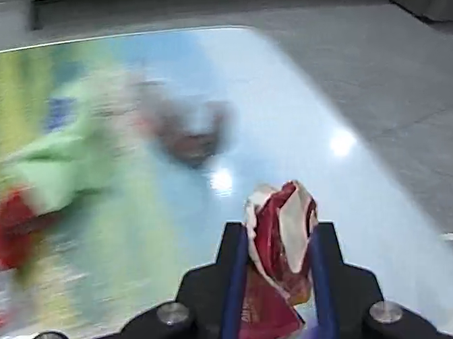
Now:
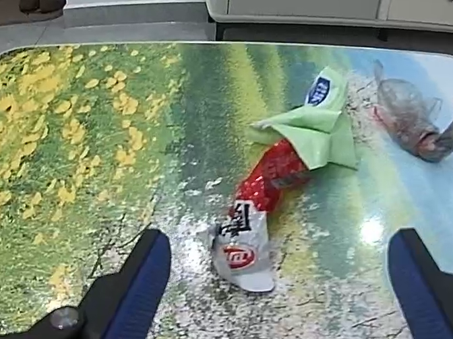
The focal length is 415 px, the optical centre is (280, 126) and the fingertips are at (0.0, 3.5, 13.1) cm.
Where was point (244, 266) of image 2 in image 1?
out of view
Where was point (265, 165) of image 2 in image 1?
[5, 212]
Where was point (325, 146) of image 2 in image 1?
[71, 176]
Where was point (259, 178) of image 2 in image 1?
[0, 228]
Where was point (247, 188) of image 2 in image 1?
out of view
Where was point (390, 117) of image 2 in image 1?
[154, 121]
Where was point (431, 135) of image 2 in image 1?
[193, 139]
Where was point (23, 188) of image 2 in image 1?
out of view
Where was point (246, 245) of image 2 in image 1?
out of view
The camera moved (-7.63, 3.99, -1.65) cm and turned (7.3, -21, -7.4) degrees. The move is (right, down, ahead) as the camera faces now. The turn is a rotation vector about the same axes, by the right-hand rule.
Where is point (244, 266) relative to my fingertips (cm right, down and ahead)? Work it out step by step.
In image 1: out of view, so can't triangulate
Estimated depth ~ 21.8 cm
Right of the camera ~ -2.0 cm
Down from the camera ~ 7.7 cm
From the fingertips = (right, down, depth) - fingertips = (-2.0, 7.7, 21.8) - (0.0, 3.5, 13.1) = (-2.0, 4.2, 8.7) cm
Would closing now pinch that exact spot? no
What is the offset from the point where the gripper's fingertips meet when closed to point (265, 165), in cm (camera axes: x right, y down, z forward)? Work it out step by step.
In image 1: (5, 212)
Lens distortion: too large to triangulate
Estimated depth ~ 24.8 cm
Right of the camera = (x - centre x) * depth / focal length = (265 - 280) * 24.8 / 415 = -0.9 cm
Down from the camera = (y - centre y) * depth / focal length = (165 - 126) * 24.8 / 415 = 2.3 cm
From the fingertips = (right, down, depth) - fingertips = (-0.9, 2.3, 24.8) - (0.0, 3.5, 13.1) = (-0.9, -1.2, 11.7) cm
Would closing now pinch that exact spot? no
